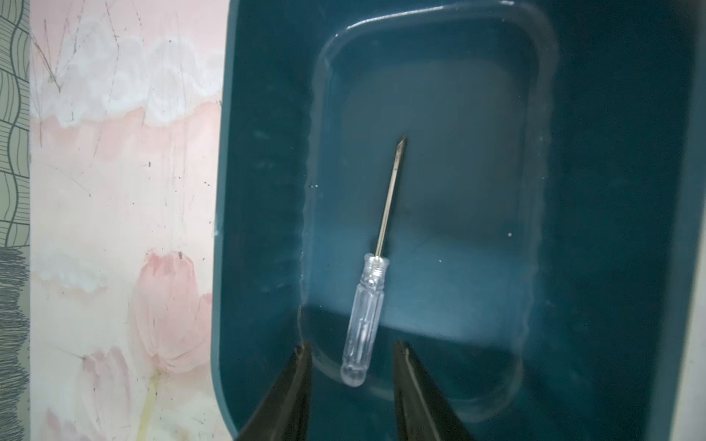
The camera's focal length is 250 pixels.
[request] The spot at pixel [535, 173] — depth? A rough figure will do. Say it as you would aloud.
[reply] Thirteen centimetres.
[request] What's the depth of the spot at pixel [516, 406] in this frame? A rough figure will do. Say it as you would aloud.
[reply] Thirteen centimetres.
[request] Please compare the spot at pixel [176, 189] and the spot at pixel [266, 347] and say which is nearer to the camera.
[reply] The spot at pixel [266, 347].
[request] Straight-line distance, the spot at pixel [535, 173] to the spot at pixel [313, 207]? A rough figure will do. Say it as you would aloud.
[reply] Thirteen centimetres.
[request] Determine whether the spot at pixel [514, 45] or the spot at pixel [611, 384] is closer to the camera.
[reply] The spot at pixel [611, 384].
